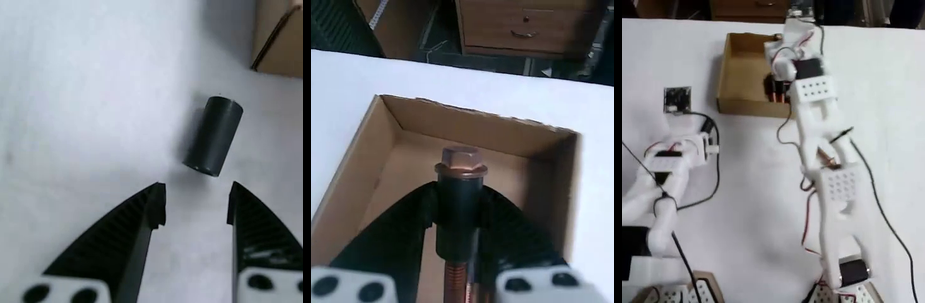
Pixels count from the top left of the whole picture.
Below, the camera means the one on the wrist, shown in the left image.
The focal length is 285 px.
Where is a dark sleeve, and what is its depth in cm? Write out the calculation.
Location: (214, 135)
Edge pixels: (200, 171), (228, 99)
Span in pixels = sqrt((228 - 200)^2 + (171 - 99)^2) = 77 px
Real span ≈ 4.1 cm
Distance from the camera = focal length * real span / span in pixels = 285 * 4.1 / 77 = 15.2 cm
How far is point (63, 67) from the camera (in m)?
0.17
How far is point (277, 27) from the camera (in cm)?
13.2
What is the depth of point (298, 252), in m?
0.09
